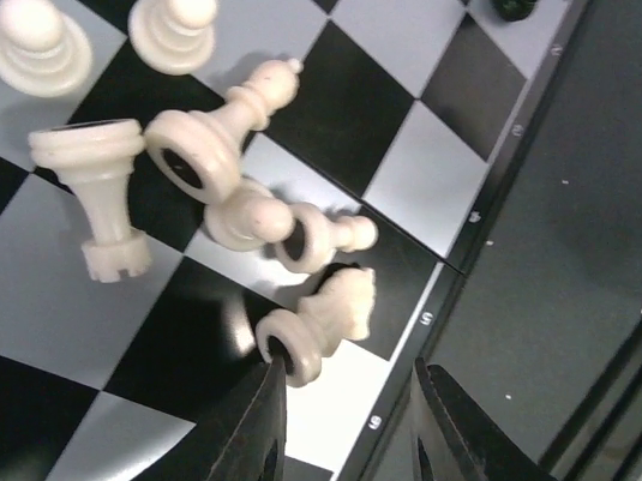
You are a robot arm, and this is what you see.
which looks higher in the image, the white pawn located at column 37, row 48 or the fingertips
The white pawn located at column 37, row 48
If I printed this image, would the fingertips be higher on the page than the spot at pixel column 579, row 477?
Yes
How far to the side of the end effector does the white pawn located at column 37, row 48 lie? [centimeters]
Left by 4.6 centimeters
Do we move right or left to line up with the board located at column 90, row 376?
Left
